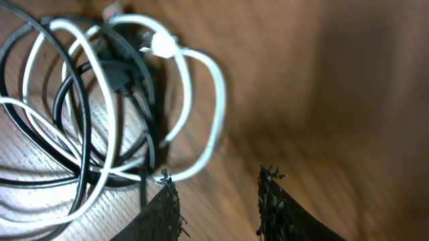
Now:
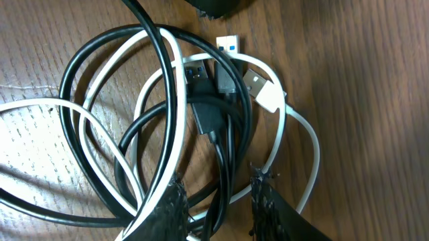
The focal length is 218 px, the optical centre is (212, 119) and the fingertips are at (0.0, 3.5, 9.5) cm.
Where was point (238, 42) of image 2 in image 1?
[120, 7]
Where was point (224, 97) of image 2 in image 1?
[123, 58]
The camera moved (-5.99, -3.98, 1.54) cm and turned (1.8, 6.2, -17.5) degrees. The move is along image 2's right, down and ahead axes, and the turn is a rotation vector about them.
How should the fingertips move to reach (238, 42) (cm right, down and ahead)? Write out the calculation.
Match in image 1: (120, 7)
Lens distortion: small
Without the rotation = (120, 7) rotated by (-1.8, -6.2, 17.5) degrees = (132, -16)
Shift in x = 132 − 238 = -106 px
Pixels from centre = 132 − 212 = -80 px
Depth = (focal length × move right − pixels from centre × move ahead) / shift = (218 × (-5.99) − (-80) × 1.54) / (-106) = (-1305.82 − (-123.2)) / (-106) = -1182.62 / (-106) = 11.2 cm
Right of the camera = (x − centre x) × depth / focal length = (238 − 212) × 11.2 / 218 = 1.3 cm
Down from the camera = (y − centre y) × depth / focal length = (42 − 119) × 11.2 / 218 = -4.0 cm
From the fingertips = (right, down, depth) − fingertips = (1.3, -4.0, 11.2) − (0.0, 3.5, 9.5) = (1.3, -7.5, 1.7) cm
If I closed now, would that point be between the fingertips? no
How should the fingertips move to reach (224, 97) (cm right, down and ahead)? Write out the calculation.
Match in image 1: (123, 58)
Lens distortion: small
Without the rotation = (123, 58) rotated by (-1.8, -6.2, 17.5) degrees = (118, 34)
Shift in x = 118 − 224 = -106 px
Pixels from centre = 118 − 212 = -94 px
Depth = (focal length × move right − pixels from centre × move ahead) / shift = (218 × (-5.99) − (-94) × 1.54) / (-106) = (-1305.82 − (-144.76)) / (-106) = -1161.06 / (-106) = 11.0 cm
Right of the camera = (x − centre x) × depth / focal length = (224 − 212) × 11.0 / 218 = 0.6 cm
Down from the camera = (y − centre y) × depth / focal length = (97 − 119) × 11.0 / 218 = -1.1 cm
From the fingertips = (right, down, depth) − fingertips = (0.6, -1.1, 11.0) − (0.0, 3.5, 9.5) = (0.6, -4.6, 1.5) cm
If I closed now, would that point be between the fingertips? no
